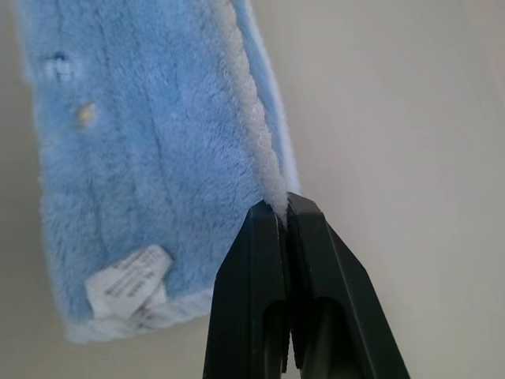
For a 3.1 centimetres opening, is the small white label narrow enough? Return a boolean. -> True
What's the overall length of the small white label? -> 2.8 centimetres
